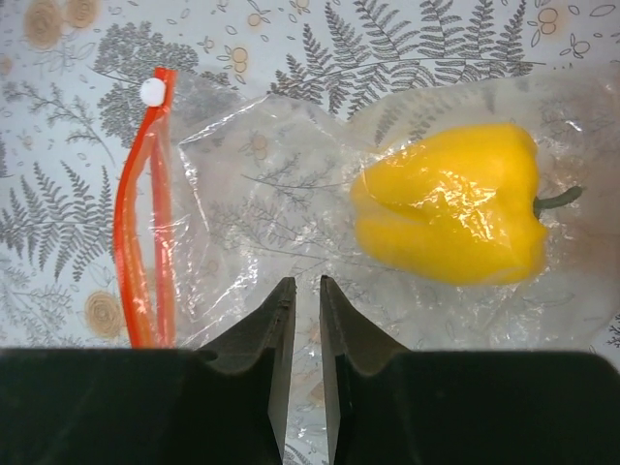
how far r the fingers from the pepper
63 millimetres.
